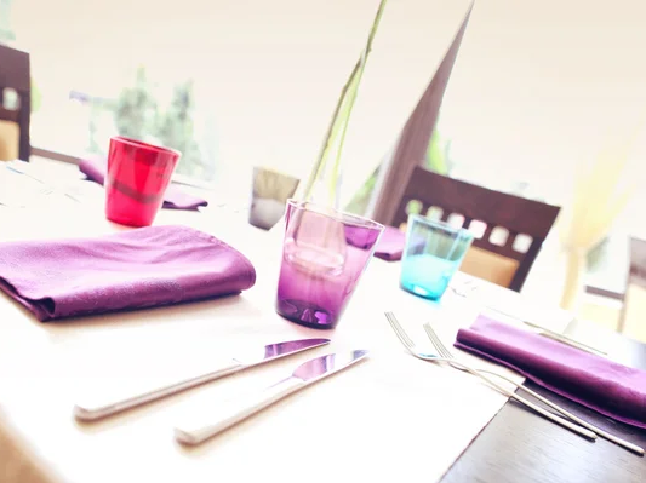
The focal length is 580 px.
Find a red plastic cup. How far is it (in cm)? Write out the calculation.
Pixel: (137, 180)
Opposite edges: (126, 224), (146, 143)
Size in pixels = √((146 − 126)² + (224 − 143)²) = 83 px
True size ≈ 8.2 cm
Distance = focal length × true size / size in pixels = 580 × 8.2 / 83 = 57.3 cm
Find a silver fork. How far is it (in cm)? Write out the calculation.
Pixel: (487, 379)
Opposite edges: (386, 316), (594, 440)
Size in pixels = √((594 − 386)² + (440 − 316)²) = 242 px
True size ≈ 19.3 cm
Distance = focal length × true size / size in pixels = 580 × 19.3 / 242 = 46.3 cm
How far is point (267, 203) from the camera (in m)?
0.74
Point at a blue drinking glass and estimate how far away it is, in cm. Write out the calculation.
Pixel: (432, 256)
Opposite edges: (418, 294), (442, 223)
Size in pixels = √((442 − 418)² + (294 − 223)²) = 75 px
True size ≈ 8.2 cm
Distance = focal length × true size / size in pixels = 580 × 8.2 / 75 = 63.4 cm
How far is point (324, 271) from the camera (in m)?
0.43
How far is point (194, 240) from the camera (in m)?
0.49
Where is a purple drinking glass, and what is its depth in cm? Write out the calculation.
Pixel: (321, 262)
Opposite edges: (303, 325), (337, 211)
Size in pixels = √((337 − 303)² + (325 − 211)²) = 119 px
True size ≈ 8.9 cm
Distance = focal length × true size / size in pixels = 580 × 8.9 / 119 = 43.4 cm
